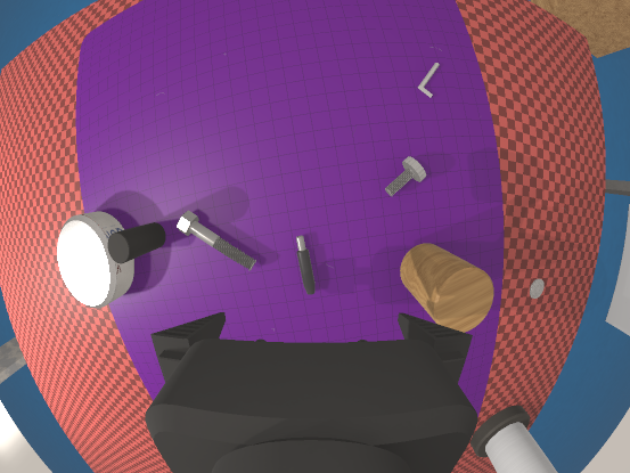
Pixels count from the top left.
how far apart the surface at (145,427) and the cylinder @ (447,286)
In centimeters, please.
Somewhere around 39.6 centimeters.
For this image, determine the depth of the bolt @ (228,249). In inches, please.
It's about 7.5 inches away.
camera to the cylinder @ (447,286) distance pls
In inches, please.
Its depth is about 5.2 inches.
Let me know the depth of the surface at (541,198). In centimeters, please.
Maybe 19.1 centimeters.
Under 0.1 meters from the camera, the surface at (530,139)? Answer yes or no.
No
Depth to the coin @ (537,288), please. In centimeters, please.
Estimated at 20.4 centimeters.
